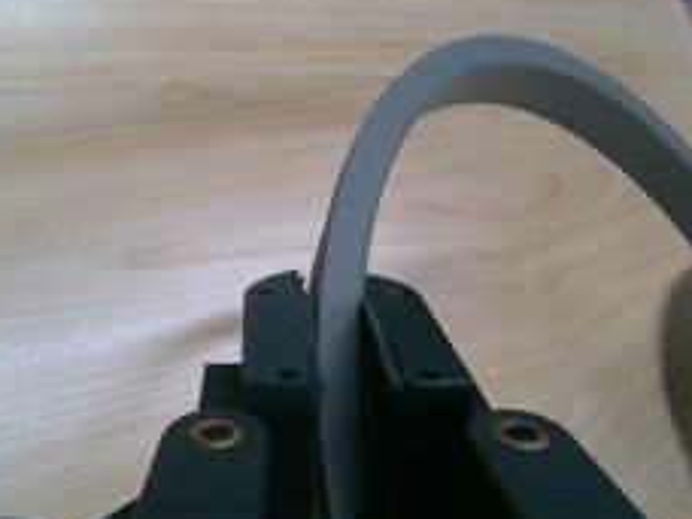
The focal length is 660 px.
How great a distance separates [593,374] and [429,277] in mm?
83

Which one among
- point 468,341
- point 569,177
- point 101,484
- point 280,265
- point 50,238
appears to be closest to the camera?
point 101,484

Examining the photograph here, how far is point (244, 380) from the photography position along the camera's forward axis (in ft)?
0.25

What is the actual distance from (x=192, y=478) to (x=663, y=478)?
26.2cm

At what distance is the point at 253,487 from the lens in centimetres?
6.2

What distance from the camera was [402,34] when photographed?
12.19 inches

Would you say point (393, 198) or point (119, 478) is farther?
point (393, 198)

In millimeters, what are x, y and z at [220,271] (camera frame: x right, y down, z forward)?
(-40, 4, 206)

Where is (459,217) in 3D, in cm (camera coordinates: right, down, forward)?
(4.5, -1.7, 27.6)

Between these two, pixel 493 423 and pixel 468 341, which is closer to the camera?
pixel 493 423

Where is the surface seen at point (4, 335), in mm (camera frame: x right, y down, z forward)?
(-90, 20, 163)

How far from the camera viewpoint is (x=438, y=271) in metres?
0.26

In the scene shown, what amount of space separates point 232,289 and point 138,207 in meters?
0.04

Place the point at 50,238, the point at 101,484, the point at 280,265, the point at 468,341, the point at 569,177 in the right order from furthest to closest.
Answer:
the point at 569,177
the point at 468,341
the point at 280,265
the point at 50,238
the point at 101,484

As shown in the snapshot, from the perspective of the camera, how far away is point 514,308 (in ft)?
0.89

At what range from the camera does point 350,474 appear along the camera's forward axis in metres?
0.09

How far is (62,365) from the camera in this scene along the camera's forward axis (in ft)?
0.55

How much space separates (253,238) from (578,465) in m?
0.16

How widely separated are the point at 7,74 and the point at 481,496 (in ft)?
0.63

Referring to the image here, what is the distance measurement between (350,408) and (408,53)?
0.24 metres

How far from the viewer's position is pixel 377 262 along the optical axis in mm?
242

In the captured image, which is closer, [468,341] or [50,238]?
[50,238]

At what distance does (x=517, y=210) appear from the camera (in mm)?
298
